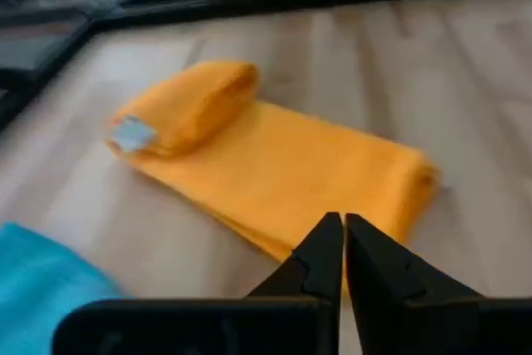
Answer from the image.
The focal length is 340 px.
Operator: Suppose you stand behind the camera facing the same way. Which shoulder, right or left, is the small white tag seen at column 133, row 134 closer to?
Robot: left
Operator: After exchanging the two side halves of this picture, would the right half contain the part of the towel seen at column 34, row 281?
Robot: yes
